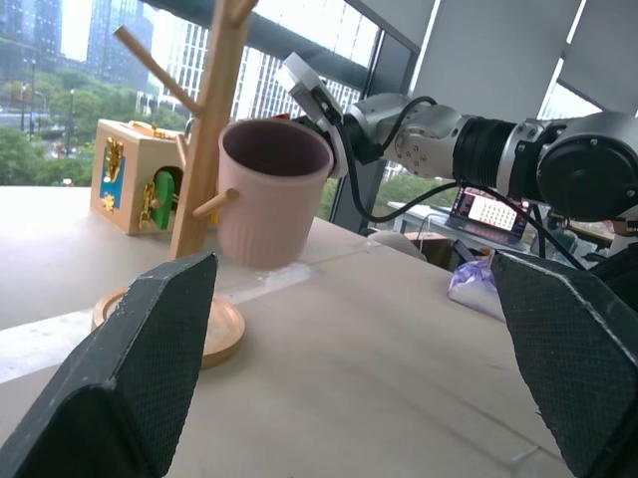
Q: Check whether the distance from the camera to point [383, 111] is below 16 cm.
A: No.
Q: What depth would a depth sensor at the camera report for point [524, 153] in centimeters? A rough figure will do.
A: Point [524, 153] has a depth from the camera of 31 cm.
Q: Depth to point [621, 143], please. Answer in centimeters. A rough figure will do.
A: Point [621, 143] is at a depth of 26 cm.
Q: Tell me the distance from the viewpoint to point [280, 72]. Answer in centimeters. A rough figure will do.
A: Point [280, 72] sits 34 cm from the camera.
Q: i need the depth for point [543, 362]
Answer in centimeters. A rough figure will do.
A: The distance between the lens and point [543, 362] is 8 cm.
Q: between point [26, 377] and point [155, 438] which is further from camera
A: Of the two, point [26, 377] and point [155, 438], the farther is point [26, 377].
Q: Report the point-to-point distance between point [621, 143] and point [26, 377]. Answer in centimeters. A rough figure will do.
A: The actual distance between point [621, 143] and point [26, 377] is close to 43 cm.
